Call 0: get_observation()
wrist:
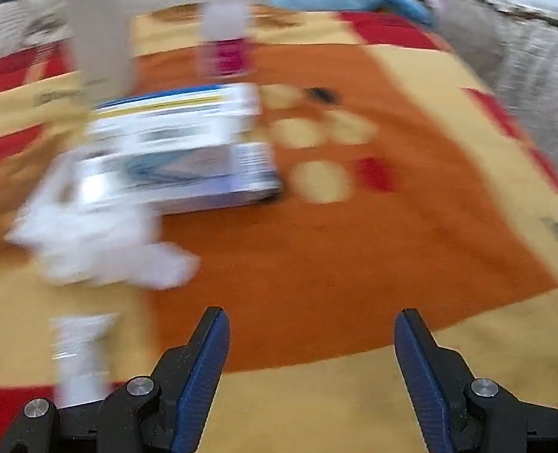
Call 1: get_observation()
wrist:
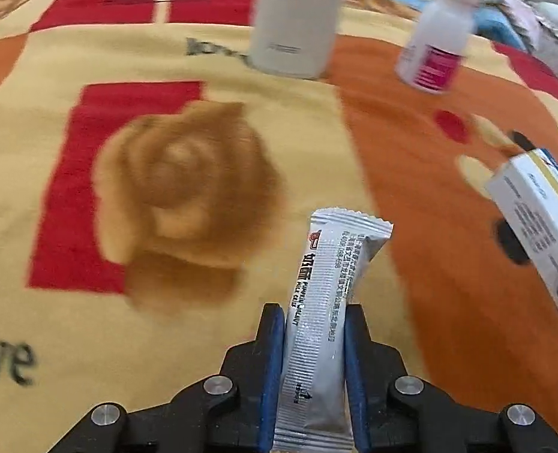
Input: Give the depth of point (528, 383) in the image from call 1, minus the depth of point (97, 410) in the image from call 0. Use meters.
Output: 0.067 m
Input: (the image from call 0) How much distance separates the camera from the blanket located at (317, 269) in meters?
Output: 0.209 m
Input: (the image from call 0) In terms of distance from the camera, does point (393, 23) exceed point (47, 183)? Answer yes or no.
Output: Yes
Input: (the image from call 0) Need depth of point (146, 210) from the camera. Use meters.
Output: 0.188 m
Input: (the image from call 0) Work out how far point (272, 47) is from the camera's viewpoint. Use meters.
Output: 0.374 m
